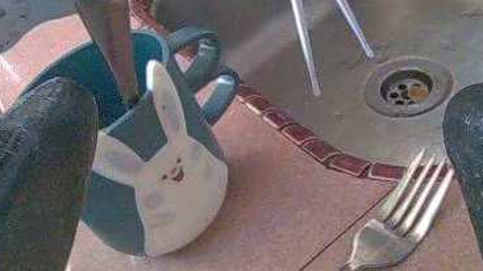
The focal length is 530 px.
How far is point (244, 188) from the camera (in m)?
0.29
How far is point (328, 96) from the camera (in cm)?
55.6
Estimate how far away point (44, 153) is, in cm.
7.6
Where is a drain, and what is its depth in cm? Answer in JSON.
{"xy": [404, 88], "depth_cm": 53.0}
